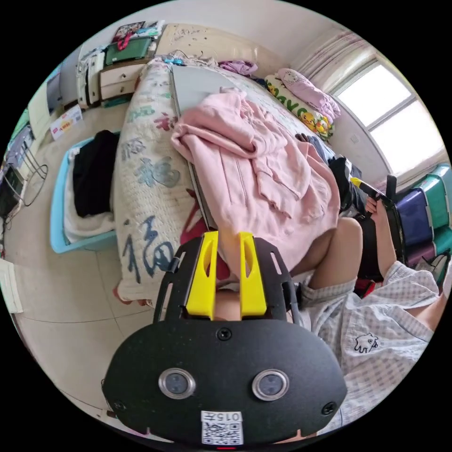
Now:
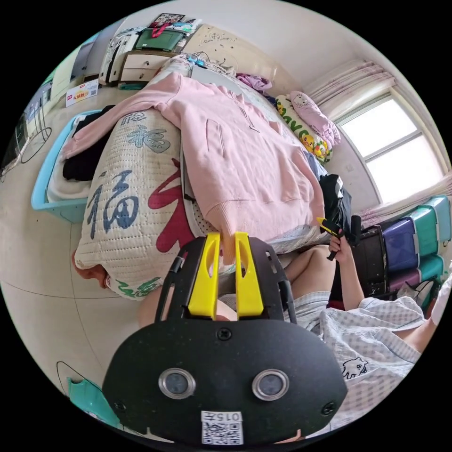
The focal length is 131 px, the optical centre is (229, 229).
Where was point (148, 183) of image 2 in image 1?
[174, 225]
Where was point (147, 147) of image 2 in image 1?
[159, 184]
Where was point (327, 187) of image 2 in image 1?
[338, 172]
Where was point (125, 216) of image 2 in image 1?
[165, 261]
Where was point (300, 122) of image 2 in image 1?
[295, 100]
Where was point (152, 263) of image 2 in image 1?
hidden
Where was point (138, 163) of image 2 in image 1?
[158, 205]
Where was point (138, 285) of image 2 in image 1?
hidden
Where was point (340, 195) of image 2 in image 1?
[350, 178]
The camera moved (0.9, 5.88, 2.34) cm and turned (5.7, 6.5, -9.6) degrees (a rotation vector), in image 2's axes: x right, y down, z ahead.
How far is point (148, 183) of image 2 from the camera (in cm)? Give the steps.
In image 1: (174, 225)
Lens distortion: too large to triangulate
Estimated depth ≈ 15.3 cm
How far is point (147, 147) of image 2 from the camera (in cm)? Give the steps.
In image 1: (159, 184)
Lens distortion: too large to triangulate
Estimated depth ≈ 16.8 cm
